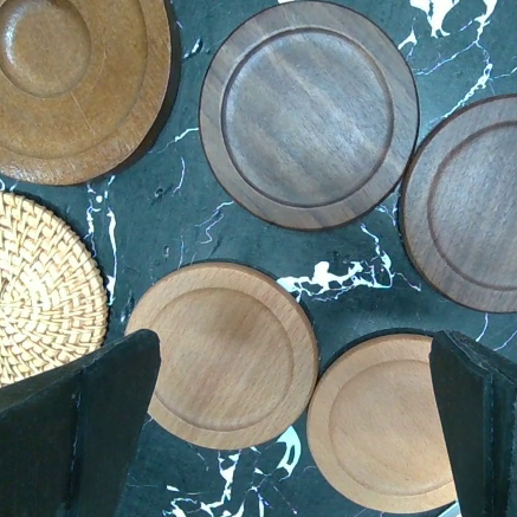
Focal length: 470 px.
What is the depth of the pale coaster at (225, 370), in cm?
22.0
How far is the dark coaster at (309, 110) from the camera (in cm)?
18.9
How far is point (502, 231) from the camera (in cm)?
19.4
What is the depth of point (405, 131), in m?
0.187
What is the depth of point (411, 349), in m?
0.206
